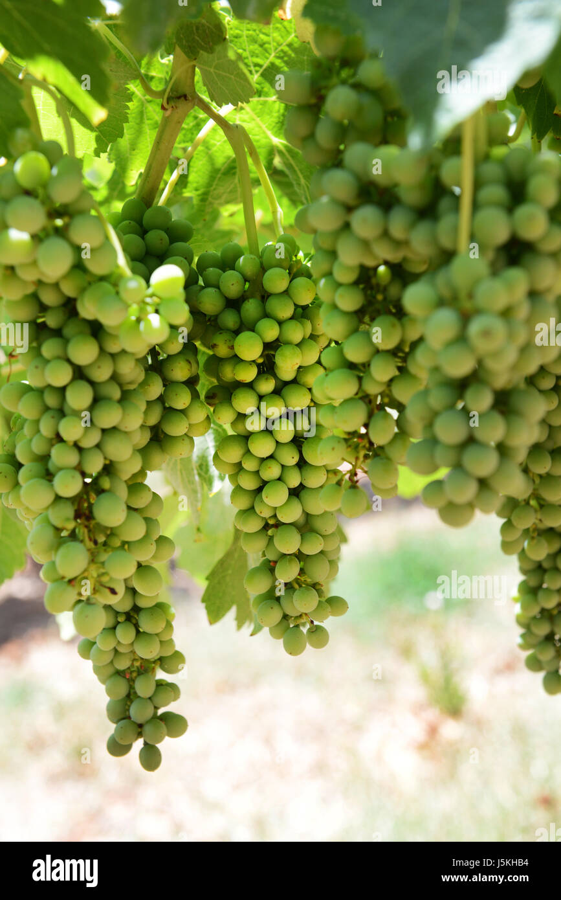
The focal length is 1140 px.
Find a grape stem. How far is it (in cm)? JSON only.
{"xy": [242, 171], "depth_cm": 55.1}
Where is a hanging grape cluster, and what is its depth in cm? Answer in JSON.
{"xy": [272, 433], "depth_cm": 52.1}
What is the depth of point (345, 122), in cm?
44.3
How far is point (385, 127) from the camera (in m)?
0.44
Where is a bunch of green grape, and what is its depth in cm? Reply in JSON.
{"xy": [366, 274], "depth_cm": 44.8}
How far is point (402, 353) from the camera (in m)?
0.45
